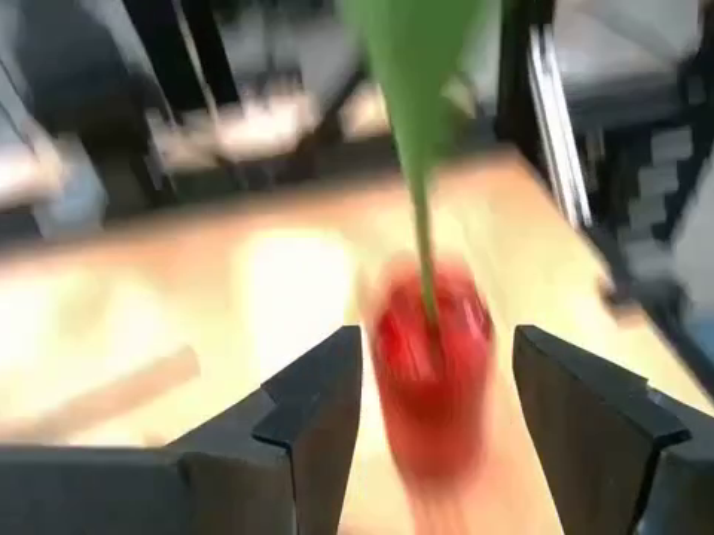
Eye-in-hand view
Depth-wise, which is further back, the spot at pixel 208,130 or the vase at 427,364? spot at pixel 208,130
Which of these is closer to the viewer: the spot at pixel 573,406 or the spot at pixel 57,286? spot at pixel 573,406
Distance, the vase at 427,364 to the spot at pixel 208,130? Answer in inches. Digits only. 18.3
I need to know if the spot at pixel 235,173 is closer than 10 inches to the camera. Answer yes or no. no
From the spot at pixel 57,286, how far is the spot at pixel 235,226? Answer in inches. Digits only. 5.8
